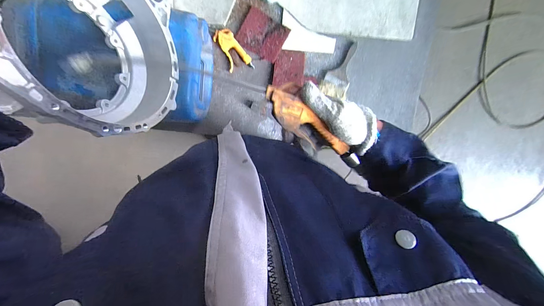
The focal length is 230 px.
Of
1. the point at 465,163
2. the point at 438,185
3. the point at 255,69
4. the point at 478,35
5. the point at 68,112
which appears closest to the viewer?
the point at 438,185

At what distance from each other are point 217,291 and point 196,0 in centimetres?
88.7

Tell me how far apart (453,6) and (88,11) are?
1.832 m

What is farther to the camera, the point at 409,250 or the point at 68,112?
the point at 68,112

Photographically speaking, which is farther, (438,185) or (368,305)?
(438,185)

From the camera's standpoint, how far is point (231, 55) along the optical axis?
2.629 ft

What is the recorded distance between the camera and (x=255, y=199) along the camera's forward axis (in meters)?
0.181

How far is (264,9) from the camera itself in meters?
0.788

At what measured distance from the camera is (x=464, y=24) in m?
1.430

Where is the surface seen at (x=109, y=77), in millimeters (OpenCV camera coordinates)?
(-427, -199, 612)

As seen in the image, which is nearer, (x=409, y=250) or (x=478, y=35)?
(x=409, y=250)

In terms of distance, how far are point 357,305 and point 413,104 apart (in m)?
0.940

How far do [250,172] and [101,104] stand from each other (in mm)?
476

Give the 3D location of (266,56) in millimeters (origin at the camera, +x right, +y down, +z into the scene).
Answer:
(-20, -336, 813)

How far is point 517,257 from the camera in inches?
9.28

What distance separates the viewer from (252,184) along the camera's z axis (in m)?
0.195

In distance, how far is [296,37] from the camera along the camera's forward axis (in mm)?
807

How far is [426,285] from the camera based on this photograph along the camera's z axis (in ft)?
0.507

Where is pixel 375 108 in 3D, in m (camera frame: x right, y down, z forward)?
(0.393, -0.168, 0.883)

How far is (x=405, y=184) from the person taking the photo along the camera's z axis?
0.309 metres

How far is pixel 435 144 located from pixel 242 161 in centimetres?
157.8

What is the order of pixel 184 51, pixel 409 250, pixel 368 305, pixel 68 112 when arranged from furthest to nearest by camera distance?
pixel 184 51
pixel 68 112
pixel 409 250
pixel 368 305

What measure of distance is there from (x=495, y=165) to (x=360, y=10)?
1678 millimetres
